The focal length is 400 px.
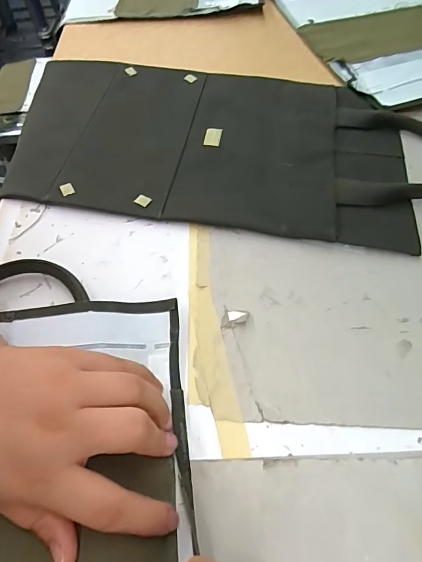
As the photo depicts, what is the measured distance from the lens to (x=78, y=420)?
0.663 ft

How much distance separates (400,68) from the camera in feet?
1.46

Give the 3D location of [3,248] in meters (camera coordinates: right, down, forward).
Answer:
(-0.178, -0.028, 0.328)

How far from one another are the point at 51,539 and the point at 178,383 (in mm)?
105

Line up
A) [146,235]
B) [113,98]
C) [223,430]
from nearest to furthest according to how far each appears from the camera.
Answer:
[223,430] < [146,235] < [113,98]

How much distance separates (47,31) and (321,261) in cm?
219.4

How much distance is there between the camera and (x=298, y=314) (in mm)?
302

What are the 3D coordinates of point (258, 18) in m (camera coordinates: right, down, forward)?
(0.067, -0.370, 0.537)

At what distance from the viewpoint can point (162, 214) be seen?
1.120 ft

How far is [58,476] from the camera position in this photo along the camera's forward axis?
195mm

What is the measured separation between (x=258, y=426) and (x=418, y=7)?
0.62 m

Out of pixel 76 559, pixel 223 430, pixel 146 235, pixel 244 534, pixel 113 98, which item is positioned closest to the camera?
pixel 76 559

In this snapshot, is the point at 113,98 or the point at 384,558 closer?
the point at 384,558

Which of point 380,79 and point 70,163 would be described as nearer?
point 70,163

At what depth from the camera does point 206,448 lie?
0.25 metres

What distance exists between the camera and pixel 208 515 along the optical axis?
0.23 metres

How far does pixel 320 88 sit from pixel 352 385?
0.33 metres

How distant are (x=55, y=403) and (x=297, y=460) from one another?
14.2cm

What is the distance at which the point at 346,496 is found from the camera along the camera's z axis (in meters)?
0.24

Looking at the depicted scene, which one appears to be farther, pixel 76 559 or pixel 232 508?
pixel 232 508

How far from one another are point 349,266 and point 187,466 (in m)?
0.19

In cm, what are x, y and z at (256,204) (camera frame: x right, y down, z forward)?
(3.9, -6.7, 34.5)

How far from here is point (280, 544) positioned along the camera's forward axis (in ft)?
0.74
